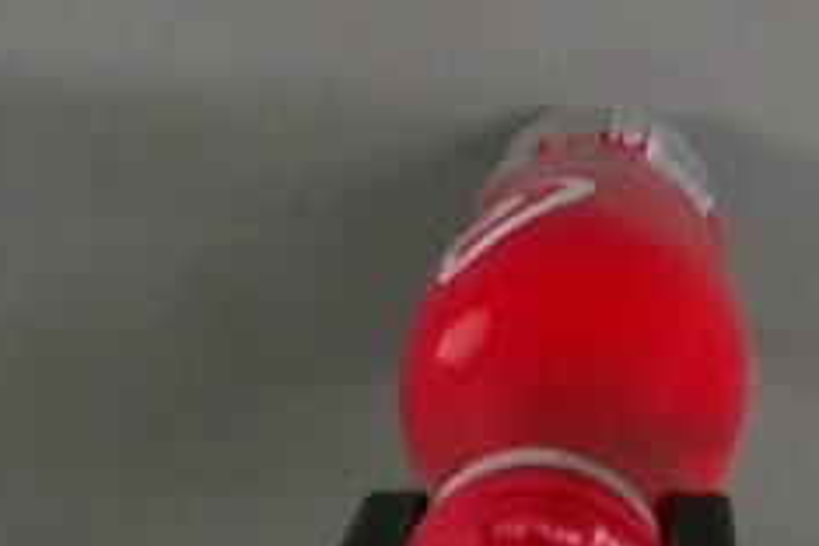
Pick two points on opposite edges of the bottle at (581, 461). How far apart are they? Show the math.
Physical size ≈ 4.1 cm
Opposite edges: (409, 456), (727, 466)
Size in pixels = sqrt((727 - 409)^2 + (466 - 456)^2) = 318 px
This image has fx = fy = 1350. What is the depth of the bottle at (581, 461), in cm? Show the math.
Depth = focal length * physical size / size in pixels = 1350 * 4.1 / 318 = 17.4 cm
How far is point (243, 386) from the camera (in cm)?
33.4
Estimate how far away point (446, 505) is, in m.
0.133
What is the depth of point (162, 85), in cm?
32.1
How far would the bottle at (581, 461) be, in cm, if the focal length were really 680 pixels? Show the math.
Depth = focal length * physical size / size in pixels = 680 * 4.1 / 318 = 8.8 cm
